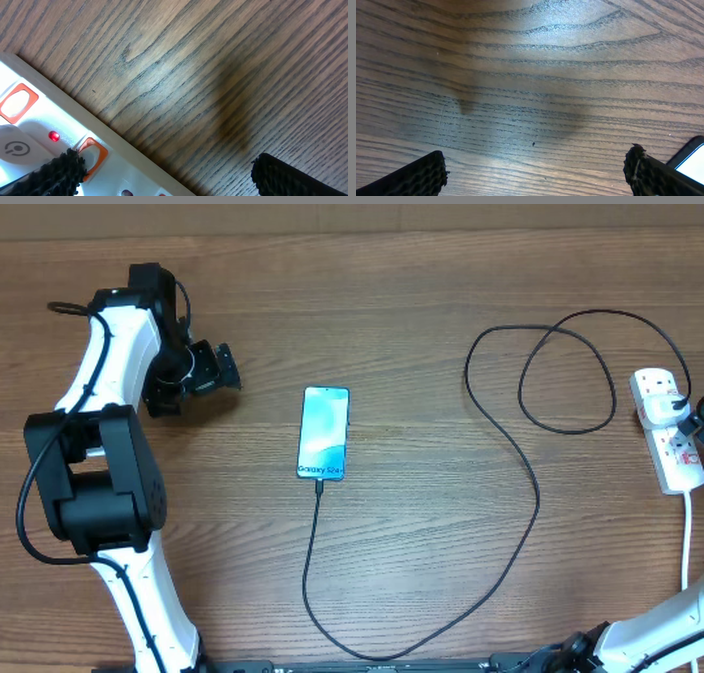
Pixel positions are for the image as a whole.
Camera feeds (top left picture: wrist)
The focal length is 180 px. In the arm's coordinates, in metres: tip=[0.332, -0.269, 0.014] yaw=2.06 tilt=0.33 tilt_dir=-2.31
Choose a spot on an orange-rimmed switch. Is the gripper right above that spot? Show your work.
Orange-rimmed switch: pixel (93, 155)
Going straight down, the gripper lands at: (176, 145)
Gap right in the picture: about -0.045 m
Gap up in the picture: about 0.000 m
Picture right, in the arm's axes = (cos(yaw), sin(yaw)) = (cos(2.06), sin(2.06)) = (-0.470, 0.883)
Picture up, in the arm's axes = (-sin(yaw), cos(yaw)) = (-0.883, -0.470)
Move = gap right * picture right + gap up * picture up = -0.045 * (-0.470, 0.883) + 0.000 * (-0.883, -0.470) = (0.021, -0.040) m
Target = tip + move = (0.332, -0.269) + (0.021, -0.040) = (0.353, -0.309) m
Distance to move = sqrt(0.021^2 + (-0.040)^2) = 0.045 m
Lined up (within 0.02 m)? 0.045 >= 0.02, so no
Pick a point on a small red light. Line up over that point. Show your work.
Small red light: pixel (53, 135)
Going straight down, the gripper lands at: (176, 145)
Gap right in the picture: about -0.069 m
Gap up in the picture: about 0.011 m
Picture right, in the arm's axes = (cos(yaw), sin(yaw)) = (cos(2.06), sin(2.06)) = (-0.470, 0.883)
Picture up, in the arm's axes = (-sin(yaw), cos(yaw)) = (-0.883, -0.470)
Move = gap right * picture right + gap up * picture up = -0.069 * (-0.470, 0.883) + 0.011 * (-0.883, -0.470) = (0.023, -0.066) m
Target = tip + move = (0.332, -0.269) + (0.023, -0.066) = (0.355, -0.335) m
Distance to move = sqrt(0.023^2 + (-0.066)^2) = 0.070 m
Lined up already (within 0.02 m)? 0.070 >= 0.02, so no
